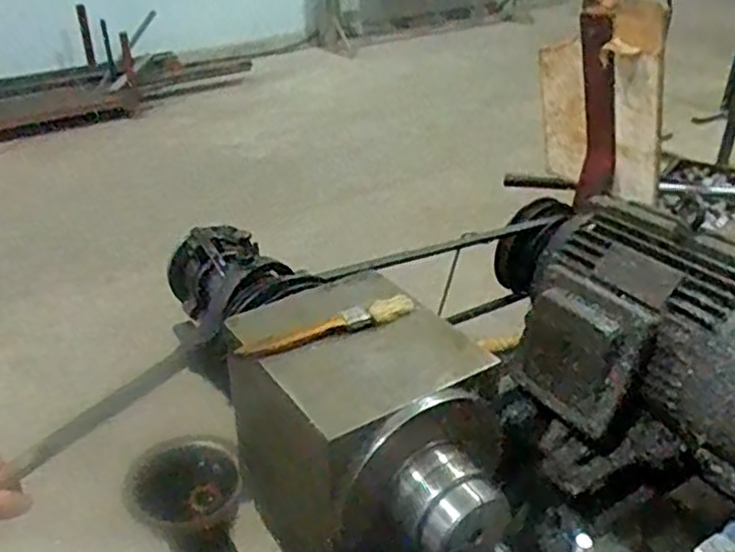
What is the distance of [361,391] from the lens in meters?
0.522

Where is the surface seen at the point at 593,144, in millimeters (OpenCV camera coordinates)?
(320, -188, 1024)

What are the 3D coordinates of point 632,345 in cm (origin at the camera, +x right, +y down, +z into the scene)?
(24.2, 6.4, 66.1)

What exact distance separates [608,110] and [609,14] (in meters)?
0.140

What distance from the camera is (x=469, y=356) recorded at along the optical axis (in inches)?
21.92

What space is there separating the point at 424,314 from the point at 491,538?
0.181m

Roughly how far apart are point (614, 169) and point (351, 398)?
25.05 inches

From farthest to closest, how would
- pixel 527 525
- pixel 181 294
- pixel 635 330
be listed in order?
pixel 181 294, pixel 527 525, pixel 635 330

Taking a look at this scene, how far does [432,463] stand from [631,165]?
63.4cm

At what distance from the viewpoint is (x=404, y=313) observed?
1.941 ft

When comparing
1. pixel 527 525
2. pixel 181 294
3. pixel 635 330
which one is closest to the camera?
pixel 635 330

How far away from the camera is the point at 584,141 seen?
1.054m

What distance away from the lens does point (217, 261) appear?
0.767 m

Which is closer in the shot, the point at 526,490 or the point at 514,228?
the point at 526,490

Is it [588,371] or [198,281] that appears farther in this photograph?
[198,281]

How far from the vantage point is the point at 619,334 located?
66.2 centimetres

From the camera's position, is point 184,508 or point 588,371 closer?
point 588,371

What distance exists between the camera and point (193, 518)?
0.764 metres

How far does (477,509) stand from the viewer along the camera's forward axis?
1.592 ft

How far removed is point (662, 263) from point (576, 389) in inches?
5.84

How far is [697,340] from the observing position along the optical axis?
66.8cm

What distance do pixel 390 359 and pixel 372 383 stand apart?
0.027 metres

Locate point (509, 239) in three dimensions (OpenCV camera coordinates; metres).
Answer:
(0.174, -0.045, 0.877)
